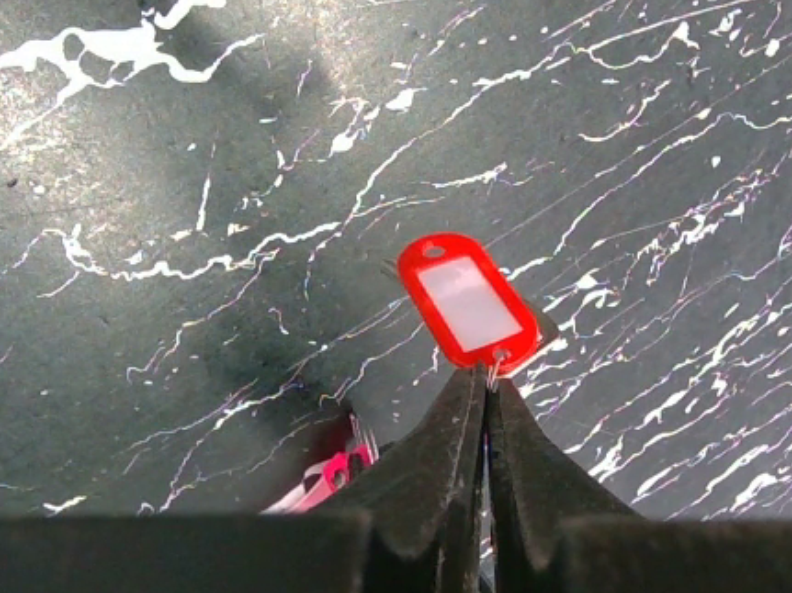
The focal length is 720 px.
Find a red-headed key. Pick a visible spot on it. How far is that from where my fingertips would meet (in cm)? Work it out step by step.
Where the fingertips would meet: at (485, 386), depth ≈ 14.9 cm
Red-headed key: at (467, 302), depth ≈ 16.3 cm
Forward = object depth - fingertip depth = 16.3 - 14.9 = 1.4 cm
Right of the fingertips ≈ -0.4 cm
Down from the fingertips ≈ -1.7 cm
Total distance = √(forward² + right² + down²) = √(1.4² + (-0.4)² + (-1.7)²) = 2.2 cm
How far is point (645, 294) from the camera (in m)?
0.333
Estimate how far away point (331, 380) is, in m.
0.274
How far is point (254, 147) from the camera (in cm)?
20.7
